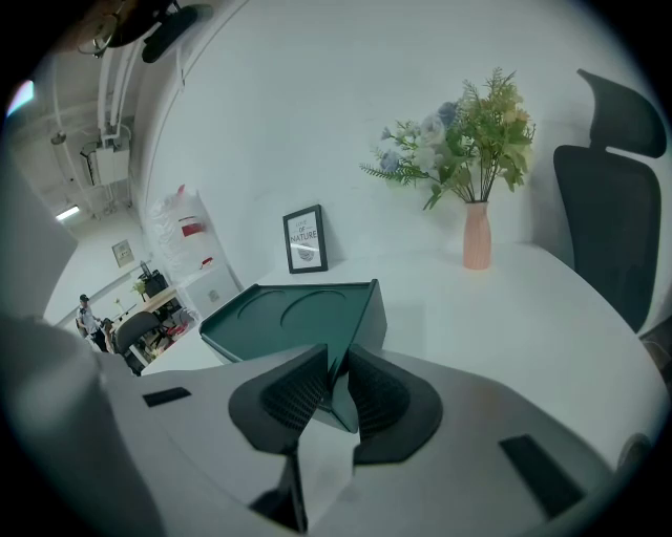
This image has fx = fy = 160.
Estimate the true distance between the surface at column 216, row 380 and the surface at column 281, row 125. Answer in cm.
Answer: 61.2
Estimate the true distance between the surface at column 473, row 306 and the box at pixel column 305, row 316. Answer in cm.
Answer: 23.6
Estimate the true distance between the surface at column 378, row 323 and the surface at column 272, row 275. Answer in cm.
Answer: 53.2
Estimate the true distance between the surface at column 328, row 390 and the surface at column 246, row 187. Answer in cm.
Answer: 70.6
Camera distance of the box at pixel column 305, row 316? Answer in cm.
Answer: 16.4
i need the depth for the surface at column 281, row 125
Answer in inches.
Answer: 15.2
